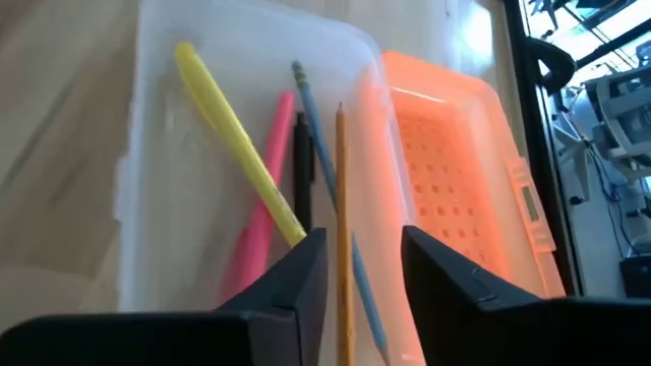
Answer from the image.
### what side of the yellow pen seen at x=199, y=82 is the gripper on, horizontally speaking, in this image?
right

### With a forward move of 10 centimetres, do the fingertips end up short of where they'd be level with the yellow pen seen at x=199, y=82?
no

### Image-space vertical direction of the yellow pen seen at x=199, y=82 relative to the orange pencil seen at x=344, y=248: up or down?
up

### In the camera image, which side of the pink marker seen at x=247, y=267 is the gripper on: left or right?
right

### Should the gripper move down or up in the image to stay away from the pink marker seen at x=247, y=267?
up

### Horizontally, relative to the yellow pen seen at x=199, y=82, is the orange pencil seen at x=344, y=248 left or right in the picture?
right

